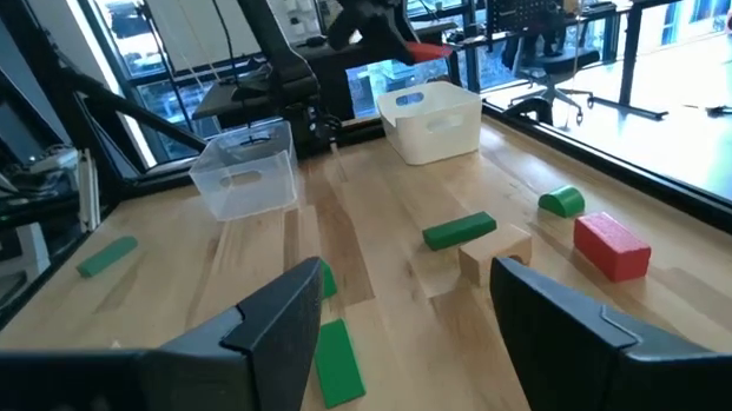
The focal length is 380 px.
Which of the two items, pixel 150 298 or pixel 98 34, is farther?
pixel 98 34

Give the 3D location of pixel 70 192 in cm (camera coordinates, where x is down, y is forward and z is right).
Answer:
(-2.5, 75.6, -58.0)

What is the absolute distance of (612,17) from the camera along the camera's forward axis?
8.089 feet

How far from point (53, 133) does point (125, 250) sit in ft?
9.016

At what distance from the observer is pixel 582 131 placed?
2765mm

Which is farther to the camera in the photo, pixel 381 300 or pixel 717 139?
pixel 717 139

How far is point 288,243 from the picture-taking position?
1.561ft

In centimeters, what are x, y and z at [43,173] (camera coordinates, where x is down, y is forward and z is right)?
(-11.0, 133.3, -111.4)

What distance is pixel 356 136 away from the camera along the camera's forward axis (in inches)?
30.10

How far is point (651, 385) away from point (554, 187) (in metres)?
0.461

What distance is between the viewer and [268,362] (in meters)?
0.066

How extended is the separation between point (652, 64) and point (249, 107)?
12.786 feet

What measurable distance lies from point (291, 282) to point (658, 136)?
3096 mm

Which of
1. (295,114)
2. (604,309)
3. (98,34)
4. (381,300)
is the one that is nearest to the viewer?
(604,309)

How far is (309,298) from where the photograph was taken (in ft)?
0.292

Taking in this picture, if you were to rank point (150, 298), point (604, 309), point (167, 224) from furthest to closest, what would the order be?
point (167, 224), point (150, 298), point (604, 309)

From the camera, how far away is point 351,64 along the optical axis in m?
1.109

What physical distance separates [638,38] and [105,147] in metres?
3.575

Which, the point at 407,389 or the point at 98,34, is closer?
the point at 407,389

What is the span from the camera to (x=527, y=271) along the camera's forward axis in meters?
0.094

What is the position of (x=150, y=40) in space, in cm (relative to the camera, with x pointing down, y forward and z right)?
(-134.7, 313.9, -176.0)

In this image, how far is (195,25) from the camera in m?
2.959

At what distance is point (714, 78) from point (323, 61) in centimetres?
367.7
